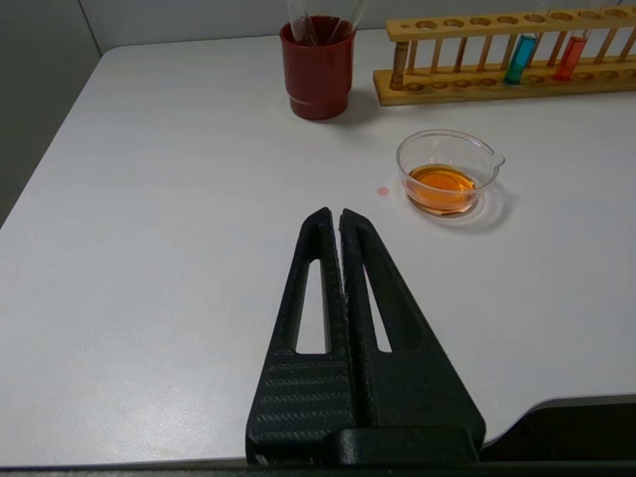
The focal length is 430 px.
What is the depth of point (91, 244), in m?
0.387
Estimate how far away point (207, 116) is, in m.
0.517
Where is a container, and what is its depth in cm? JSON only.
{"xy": [447, 137], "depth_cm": 41.9}
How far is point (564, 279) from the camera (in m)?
0.331
